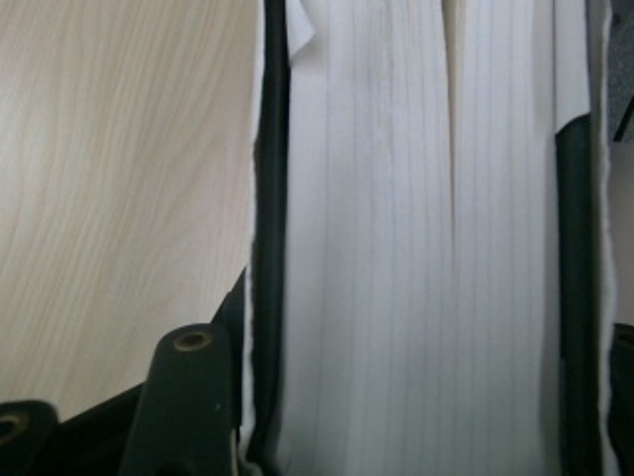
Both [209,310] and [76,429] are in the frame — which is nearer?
[76,429]

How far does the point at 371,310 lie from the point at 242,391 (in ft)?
0.08

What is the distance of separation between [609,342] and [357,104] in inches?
2.13

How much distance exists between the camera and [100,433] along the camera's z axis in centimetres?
6.8

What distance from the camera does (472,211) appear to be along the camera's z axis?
6.8 centimetres

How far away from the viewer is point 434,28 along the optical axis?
71 mm

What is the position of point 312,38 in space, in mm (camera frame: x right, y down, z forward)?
(-1, -33, 72)

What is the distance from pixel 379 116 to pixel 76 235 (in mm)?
267

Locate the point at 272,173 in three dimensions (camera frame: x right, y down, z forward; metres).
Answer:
(-0.007, -0.011, 0.073)

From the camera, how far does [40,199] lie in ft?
0.95

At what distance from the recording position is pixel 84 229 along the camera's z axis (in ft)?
0.93

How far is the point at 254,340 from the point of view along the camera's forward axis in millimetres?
73

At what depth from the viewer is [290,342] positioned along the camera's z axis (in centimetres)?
7.1

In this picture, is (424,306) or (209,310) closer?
(424,306)

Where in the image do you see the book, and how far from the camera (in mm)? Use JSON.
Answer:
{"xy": [421, 238], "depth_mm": 69}

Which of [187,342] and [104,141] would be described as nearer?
[187,342]

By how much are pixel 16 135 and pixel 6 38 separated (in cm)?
7.9

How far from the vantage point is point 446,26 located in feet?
0.23
